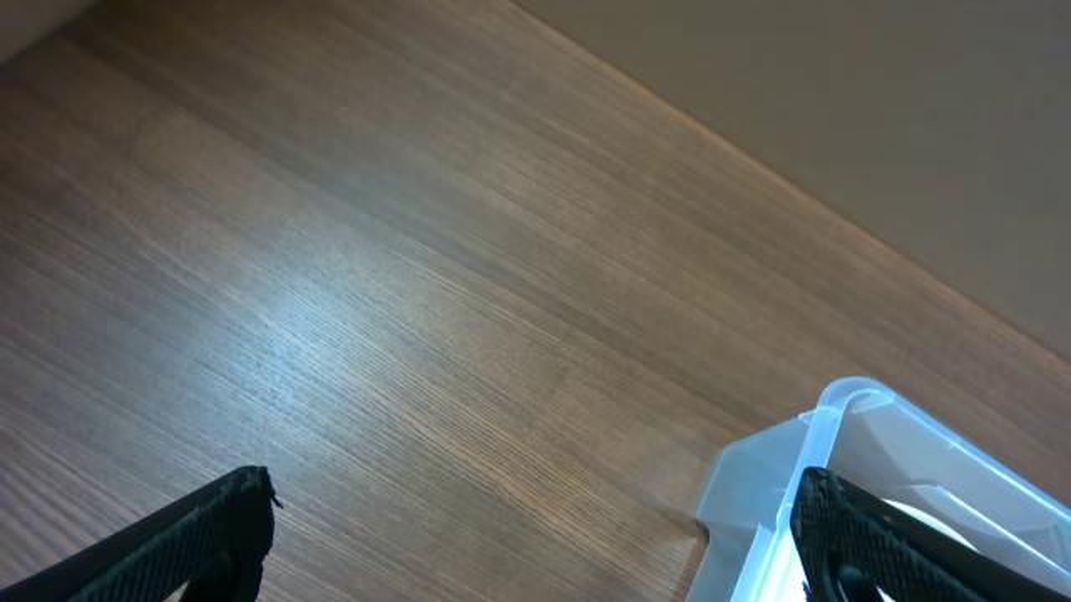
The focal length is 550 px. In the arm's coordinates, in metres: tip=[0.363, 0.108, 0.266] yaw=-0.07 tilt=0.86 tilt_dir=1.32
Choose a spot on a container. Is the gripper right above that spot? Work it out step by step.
Container: at (867, 435)
Where the gripper would land: (447, 512)
Offset right in the picture ≈ 0.225 m
Offset up in the picture ≈ 0.042 m
Picture right, in the arm's axes = (cos(yaw), sin(yaw)) = (cos(-0.07), sin(-0.07)) = (0.998, -0.070)
Picture up, in the arm's axes = (-sin(yaw), cos(yaw)) = (0.070, 0.998)
Move = offset right × picture right + offset up × picture up = 0.225 × (0.998, -0.070) + 0.042 × (0.070, 0.998) = (0.227, 0.026) m
Target = tip + move = (0.363, 0.108) + (0.227, 0.026) = (0.590, 0.134) m
Length of the move = √(0.227² + 0.026²) = 0.228 m
Lined up (within 0.02 m)? 0.228 ≥ 0.02, so no
